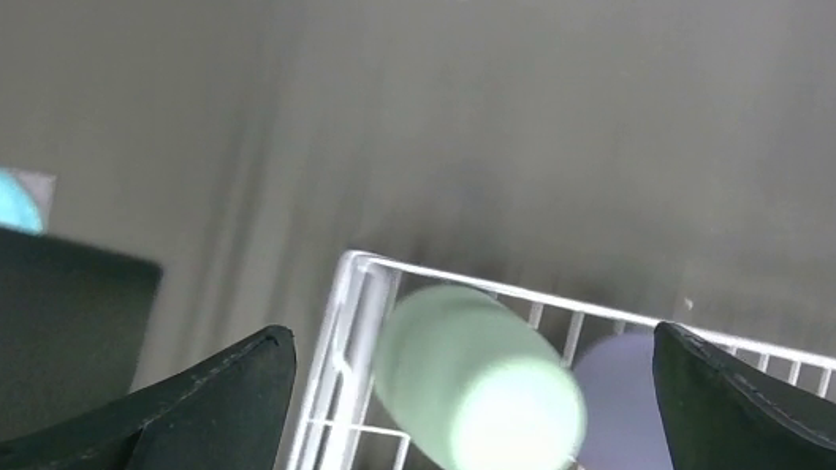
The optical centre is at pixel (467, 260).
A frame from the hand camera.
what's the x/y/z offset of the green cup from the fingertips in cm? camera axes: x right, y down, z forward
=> (0.0, 2.4, 6.9)
